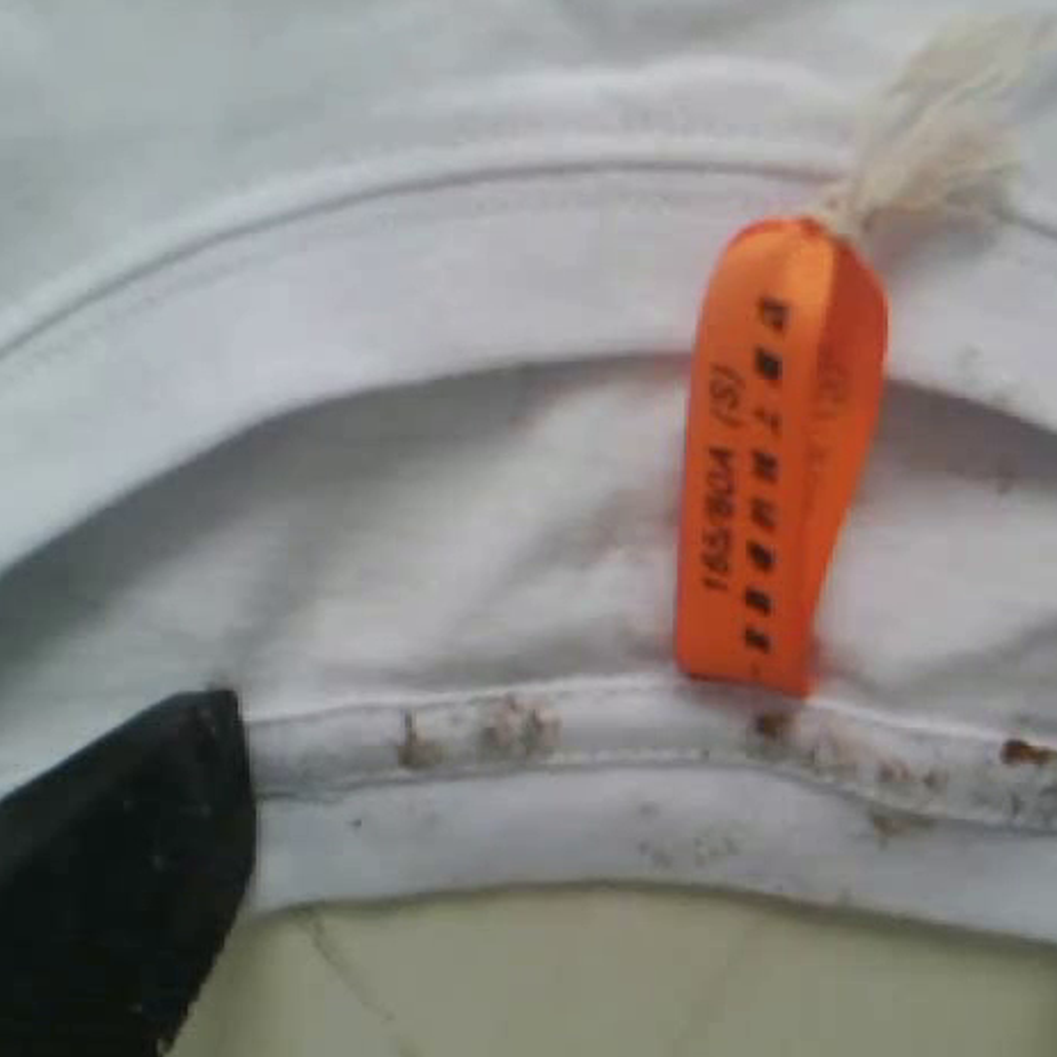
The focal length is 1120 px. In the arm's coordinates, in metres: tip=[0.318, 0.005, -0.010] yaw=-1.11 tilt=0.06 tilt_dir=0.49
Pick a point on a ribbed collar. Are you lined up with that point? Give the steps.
Ribbed collar: pixel (644, 779)
Where the gripper would land: (702, 751)
Error right in the image ≈ -0.006 m
Error up in the image ≈ -0.004 m
Image right, in the arm's axes = (cos(yaw), sin(yaw)) = (cos(-1.11), sin(-1.11)) = (0.445, -0.896)
Image up, in the arm's axes = (-sin(yaw), cos(yaw)) = (0.896, 0.445)
Move = error right × image right + error up × image up = -0.006 × (0.445, -0.896) + (-0.004) × (0.896, 0.445) = (-0.006, 0.004) m
Goal = tip + move = (0.318, 0.005) + (-0.006, 0.004) = (0.312, 0.009) m
Length of the move = √((-0.006)² + 0.004²) = 0.007 m
Lined up (within 0.02 m)? 0.007 < 0.02, so yes
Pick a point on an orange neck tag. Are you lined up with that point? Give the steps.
Orange neck tag: pixel (781, 461)
Where the gripper would land: (702, 751)
Error right in the image ≈ 0.008 m
Error up in the image ≈ 0.036 m
Image right, in the arm's axes = (cos(yaw), sin(yaw)) = (cos(-1.11), sin(-1.11)) = (0.445, -0.896)
Image up, in the arm's axes = (-sin(yaw), cos(yaw)) = (0.896, 0.445)
Move = error right × image right + error up × image up = 0.008 × (0.445, -0.896) + 0.036 × (0.896, 0.445) = (0.036, 0.009) m
Goal = tip + move = (0.318, 0.005) + (0.036, 0.009) = (0.354, 0.014) m
Length of the move = √(0.036² + 0.009²) = 0.037 m
Lined up (within 0.02 m)? 0.037 ≥ 0.02, so no
